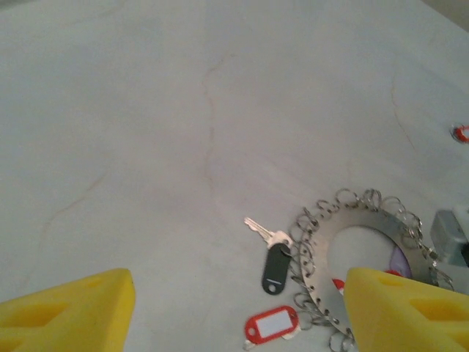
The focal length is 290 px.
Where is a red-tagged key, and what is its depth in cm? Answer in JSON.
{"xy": [270, 323], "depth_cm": 25.0}
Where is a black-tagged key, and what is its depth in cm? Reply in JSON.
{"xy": [275, 267], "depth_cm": 27.2}
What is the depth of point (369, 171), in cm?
34.0
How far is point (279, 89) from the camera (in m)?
0.378
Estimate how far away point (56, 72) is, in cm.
33.7
